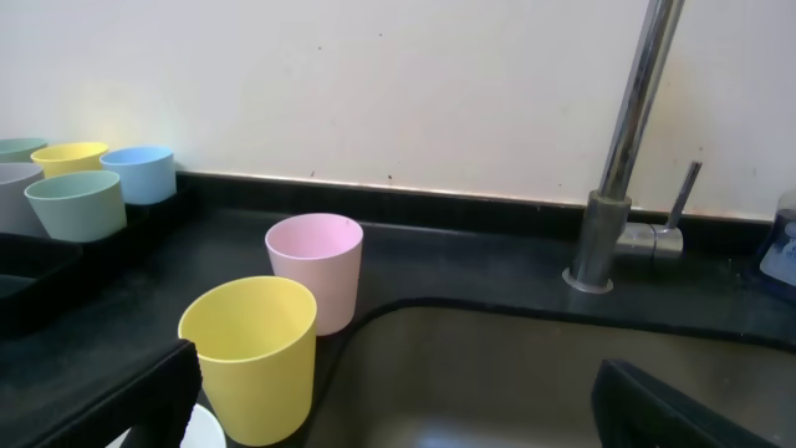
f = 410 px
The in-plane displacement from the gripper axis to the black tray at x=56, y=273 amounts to 290 millimeters to the left and 118 millimeters down.
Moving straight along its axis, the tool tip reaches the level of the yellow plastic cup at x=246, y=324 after 135 millimeters.
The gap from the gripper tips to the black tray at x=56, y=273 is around 375 millimeters.
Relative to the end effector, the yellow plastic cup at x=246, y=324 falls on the left.
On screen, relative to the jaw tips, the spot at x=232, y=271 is higher.
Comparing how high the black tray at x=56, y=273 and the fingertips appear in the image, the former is higher.
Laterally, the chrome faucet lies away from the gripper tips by 192 millimeters to the right.
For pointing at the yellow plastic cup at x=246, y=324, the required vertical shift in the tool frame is down.
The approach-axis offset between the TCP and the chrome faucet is 256 millimeters.
